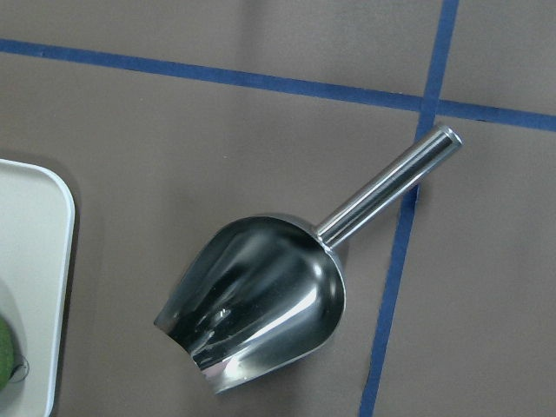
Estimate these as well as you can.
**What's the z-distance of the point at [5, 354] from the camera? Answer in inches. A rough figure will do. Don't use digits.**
twelve inches

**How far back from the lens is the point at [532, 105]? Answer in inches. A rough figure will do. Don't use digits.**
ten inches

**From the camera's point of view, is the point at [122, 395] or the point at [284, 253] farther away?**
the point at [122, 395]

